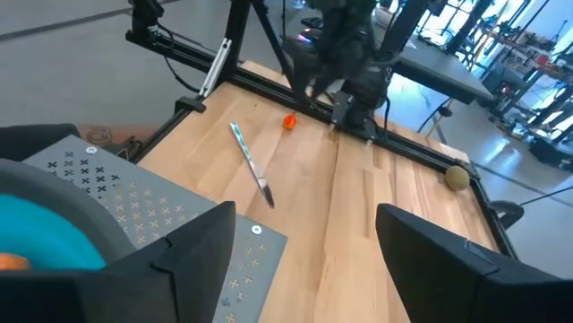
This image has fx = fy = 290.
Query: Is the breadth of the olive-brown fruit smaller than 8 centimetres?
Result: yes
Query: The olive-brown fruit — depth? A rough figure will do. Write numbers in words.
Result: seventy-three centimetres
